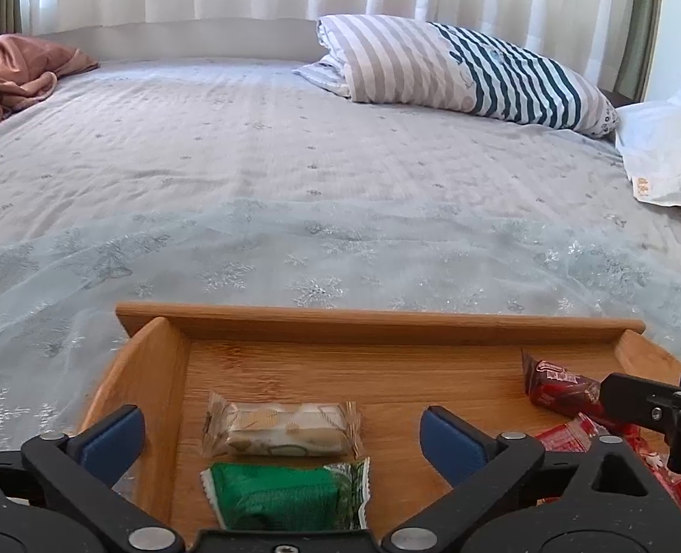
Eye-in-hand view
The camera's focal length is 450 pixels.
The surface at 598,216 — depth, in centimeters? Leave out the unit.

58.2

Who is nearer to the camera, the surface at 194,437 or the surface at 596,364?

surface at 194,437

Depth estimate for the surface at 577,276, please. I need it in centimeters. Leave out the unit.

36.1

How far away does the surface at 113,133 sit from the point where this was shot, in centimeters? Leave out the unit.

57.7

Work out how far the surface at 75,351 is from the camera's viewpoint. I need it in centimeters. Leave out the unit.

21.5

